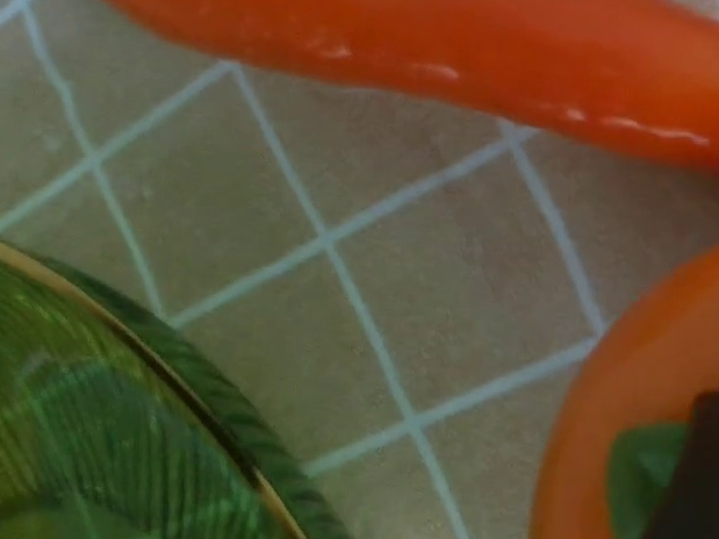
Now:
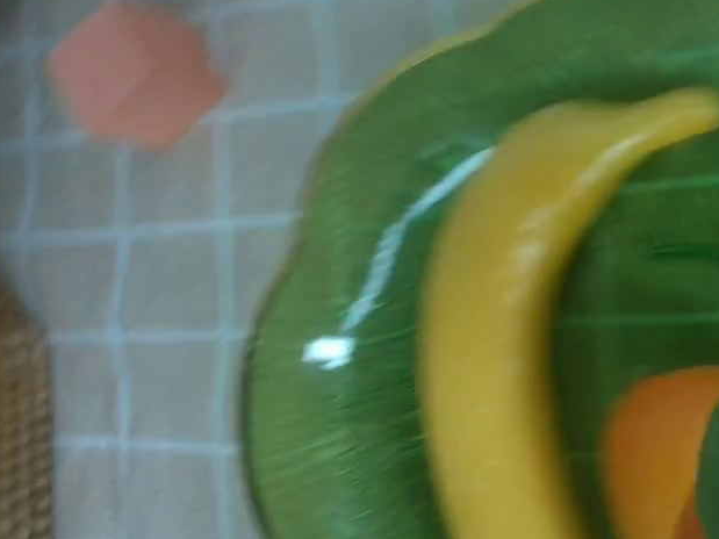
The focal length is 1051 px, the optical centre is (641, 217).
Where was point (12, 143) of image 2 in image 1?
out of view
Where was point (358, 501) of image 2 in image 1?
out of view
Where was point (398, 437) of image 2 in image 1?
out of view
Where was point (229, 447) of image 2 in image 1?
out of view
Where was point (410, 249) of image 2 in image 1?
out of view
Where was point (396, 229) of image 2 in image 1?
out of view
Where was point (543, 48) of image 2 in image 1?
out of view
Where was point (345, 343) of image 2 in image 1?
out of view
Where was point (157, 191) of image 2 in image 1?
out of view
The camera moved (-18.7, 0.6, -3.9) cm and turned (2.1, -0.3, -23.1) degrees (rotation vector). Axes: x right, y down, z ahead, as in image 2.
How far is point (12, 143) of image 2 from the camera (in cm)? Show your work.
Match in image 1: out of view, so can't triangulate
Estimated depth ≈ 43.7 cm
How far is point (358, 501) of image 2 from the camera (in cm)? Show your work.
Match in image 1: out of view, so can't triangulate
Estimated depth ≈ 31.7 cm
